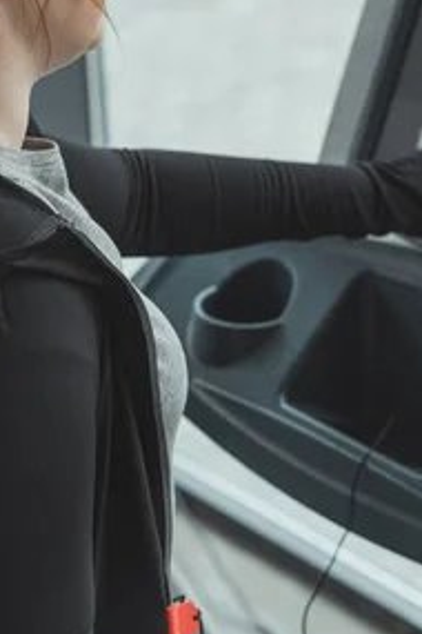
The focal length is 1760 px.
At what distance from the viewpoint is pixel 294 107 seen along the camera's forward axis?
322cm

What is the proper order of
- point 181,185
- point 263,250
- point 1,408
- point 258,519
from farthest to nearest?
point 258,519
point 263,250
point 181,185
point 1,408

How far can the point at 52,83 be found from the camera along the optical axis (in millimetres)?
2954

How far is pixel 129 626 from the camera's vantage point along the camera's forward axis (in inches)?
49.1

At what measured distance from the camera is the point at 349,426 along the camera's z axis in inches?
76.6

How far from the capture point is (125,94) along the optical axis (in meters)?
3.42

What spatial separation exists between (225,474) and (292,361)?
140 centimetres

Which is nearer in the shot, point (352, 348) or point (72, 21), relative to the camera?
point (72, 21)

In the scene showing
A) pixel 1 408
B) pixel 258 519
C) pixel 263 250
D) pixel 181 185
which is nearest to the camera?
pixel 1 408

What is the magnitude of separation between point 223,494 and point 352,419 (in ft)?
4.16

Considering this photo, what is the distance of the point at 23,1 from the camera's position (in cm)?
115

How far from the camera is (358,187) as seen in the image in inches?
68.2

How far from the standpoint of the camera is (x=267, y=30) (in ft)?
11.0

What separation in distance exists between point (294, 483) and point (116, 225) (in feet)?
1.14

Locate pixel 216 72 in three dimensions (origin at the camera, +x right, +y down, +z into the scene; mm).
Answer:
(11, -479, 3453)

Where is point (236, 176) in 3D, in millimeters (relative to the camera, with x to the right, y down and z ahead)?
(25, -135, 1697)

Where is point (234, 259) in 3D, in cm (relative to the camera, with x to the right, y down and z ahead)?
(3, -7, 199)

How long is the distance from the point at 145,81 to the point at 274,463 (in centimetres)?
178

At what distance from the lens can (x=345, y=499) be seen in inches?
68.8

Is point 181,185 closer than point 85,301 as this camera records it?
No

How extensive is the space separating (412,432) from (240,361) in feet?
0.74

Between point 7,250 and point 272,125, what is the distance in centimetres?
222

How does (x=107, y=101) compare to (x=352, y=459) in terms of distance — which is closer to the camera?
(x=352, y=459)
